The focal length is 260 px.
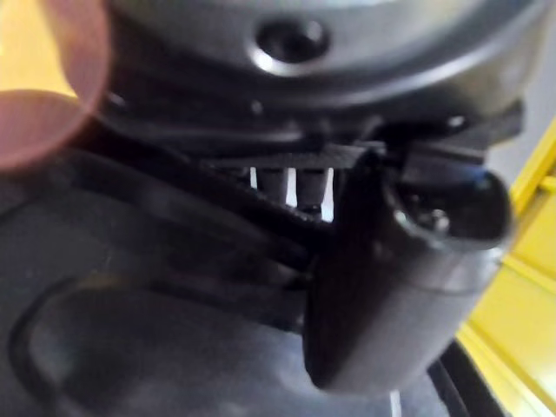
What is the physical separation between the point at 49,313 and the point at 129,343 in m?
0.03

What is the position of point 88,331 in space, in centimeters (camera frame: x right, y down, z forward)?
(-7.1, 3.9, 9.0)

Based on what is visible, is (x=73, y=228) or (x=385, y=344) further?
(x=73, y=228)

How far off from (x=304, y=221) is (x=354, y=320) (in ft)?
0.10

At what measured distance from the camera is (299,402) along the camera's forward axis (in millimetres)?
113

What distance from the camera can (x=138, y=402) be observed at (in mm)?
96

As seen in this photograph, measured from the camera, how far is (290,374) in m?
0.10

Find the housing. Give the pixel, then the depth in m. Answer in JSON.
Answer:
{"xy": [131, 348], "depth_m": 0.095}

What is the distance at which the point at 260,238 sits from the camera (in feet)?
0.27

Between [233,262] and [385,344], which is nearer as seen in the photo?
[385,344]

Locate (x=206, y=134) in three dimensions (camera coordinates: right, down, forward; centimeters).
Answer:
(-2.0, -2.1, 6.2)

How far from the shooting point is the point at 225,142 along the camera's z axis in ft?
0.21

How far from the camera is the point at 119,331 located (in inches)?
3.68

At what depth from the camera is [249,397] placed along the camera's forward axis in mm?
109

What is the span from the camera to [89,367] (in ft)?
0.29

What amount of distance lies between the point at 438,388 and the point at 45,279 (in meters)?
0.15

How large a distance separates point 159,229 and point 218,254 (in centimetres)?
2.1
